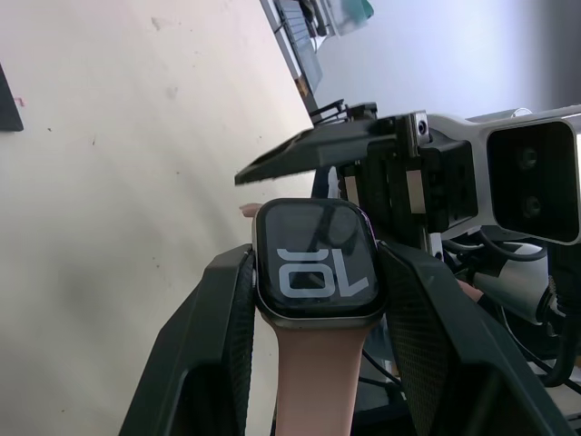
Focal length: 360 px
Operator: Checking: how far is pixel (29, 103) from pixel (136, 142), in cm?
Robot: About 6 cm.
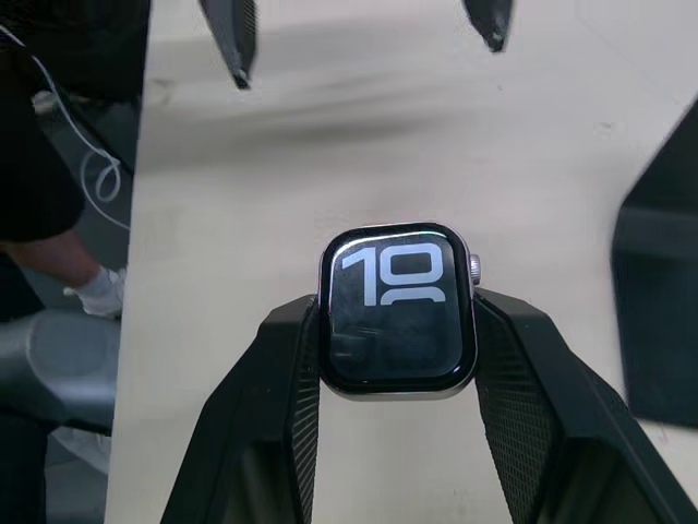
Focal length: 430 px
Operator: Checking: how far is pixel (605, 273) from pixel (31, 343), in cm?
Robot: About 41 cm.
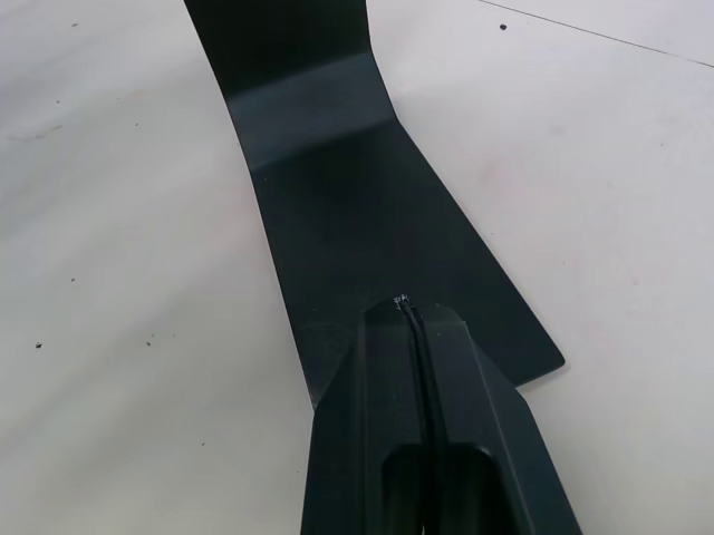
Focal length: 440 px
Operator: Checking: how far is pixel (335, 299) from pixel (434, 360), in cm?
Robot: About 5 cm.
